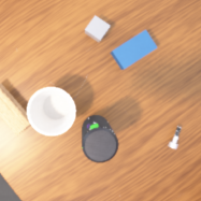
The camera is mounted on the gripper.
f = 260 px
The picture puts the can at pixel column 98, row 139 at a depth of 357 millimeters.
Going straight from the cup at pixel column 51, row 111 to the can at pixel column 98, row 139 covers 155 millimeters.
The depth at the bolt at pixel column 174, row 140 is 490 millimeters.
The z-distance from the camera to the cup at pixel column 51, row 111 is 478 millimeters.
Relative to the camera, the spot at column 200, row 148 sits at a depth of 511 millimeters.
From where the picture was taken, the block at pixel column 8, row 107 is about 441 millimeters away.
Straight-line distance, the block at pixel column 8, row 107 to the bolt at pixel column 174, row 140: 324 millimeters.
